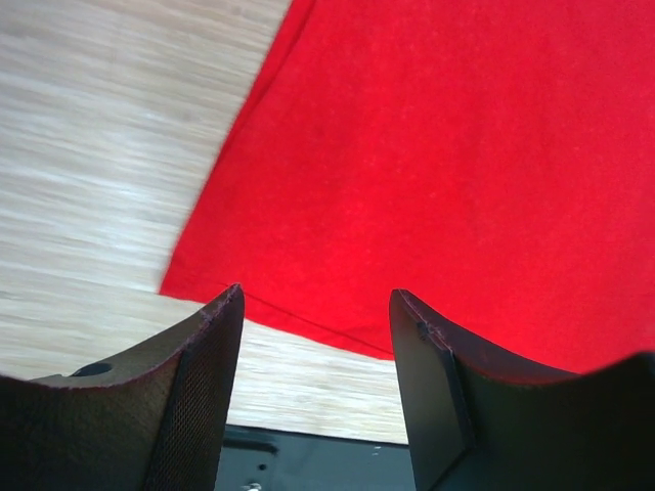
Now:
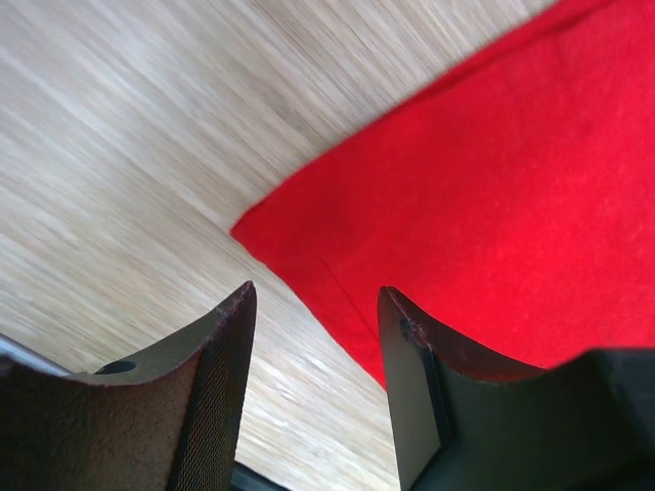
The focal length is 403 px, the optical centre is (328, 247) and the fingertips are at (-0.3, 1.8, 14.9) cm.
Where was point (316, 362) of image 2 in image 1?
[260, 342]
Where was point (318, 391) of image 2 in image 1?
[273, 359]
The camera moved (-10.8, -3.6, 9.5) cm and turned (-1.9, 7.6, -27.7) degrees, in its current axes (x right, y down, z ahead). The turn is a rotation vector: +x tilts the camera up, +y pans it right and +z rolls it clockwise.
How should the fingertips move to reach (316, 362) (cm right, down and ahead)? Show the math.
In image 1: (260, 342)
Lens distortion: small
With the camera's turn undone = (260, 342) rotated by (1.9, -7.6, 27.7) degrees = (171, 275)
Parallax in x = 171 - 316 = -145 px
Pixels from centre = 171 - 328 = -157 px
Depth = (focal length * move right - pixels from centre * move ahead) / parallax = (403 * (-10.8) - (-157) * 9.5) / (-145) = (-4352.4 - (-1491.5)) / (-145) = -2860.9 / (-145) = 19.7 cm
Right of the camera = (x - centre x) * depth / focal length = (316 - 328) * 19.7 / 403 = -0.6 cm
Down from the camera = (y - centre y) * depth / focal length = (362 - 247) * 19.7 / 403 = 5.6 cm
Offset = (right, down, depth) - fingertips = (-0.6, 5.6, 19.7) - (-0.3, 1.8, 14.9) = (-0.3, 3.8, 4.8) cm
Between the fingers? no
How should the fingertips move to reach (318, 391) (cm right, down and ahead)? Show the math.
In image 1: (273, 359)
Lens distortion: small
With the camera's turn undone = (273, 359) rotated by (1.9, -7.6, 27.7) degrees = (175, 297)
Parallax in x = 175 - 318 = -143 px
Pixels from centre = 175 - 328 = -153 px
Depth = (focal length * move right - pixels from centre * move ahead) / parallax = (403 * (-10.8) - (-153) * 9.5) / (-143) = (-4352.4 - (-1453.5)) / (-143) = -2898.9 / (-143) = 20.3 cm
Right of the camera = (x - centre x) * depth / focal length = (318 - 328) * 20.3 / 403 = -0.5 cm
Down from the camera = (y - centre y) * depth / focal length = (391 - 247) * 20.3 / 403 = 7.3 cm
Offset = (right, down, depth) - fingertips = (-0.5, 7.3, 20.3) - (-0.3, 1.8, 14.9) = (-0.2, 5.5, 5.4) cm
Between the fingers? no
